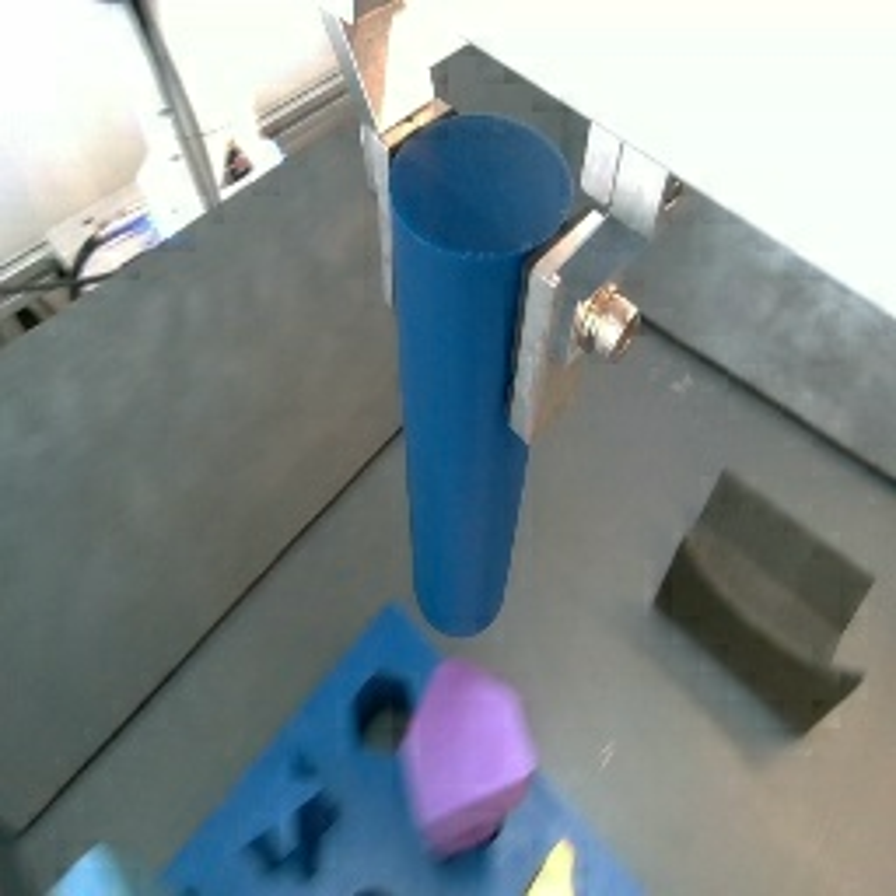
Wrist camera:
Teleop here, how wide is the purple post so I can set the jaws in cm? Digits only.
5.5
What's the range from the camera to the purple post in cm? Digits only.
24.2
